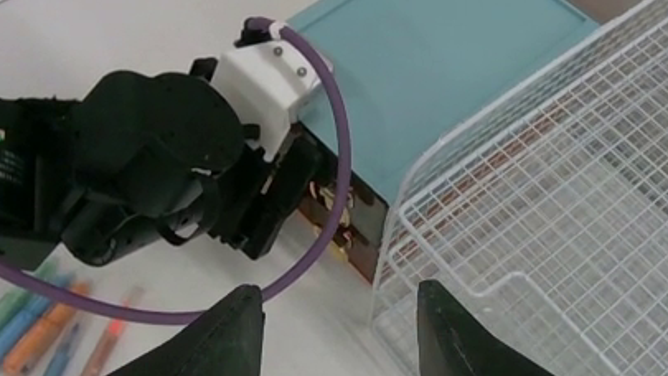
L/R of the blue pen at (35, 310) w.r.t. gripper: left
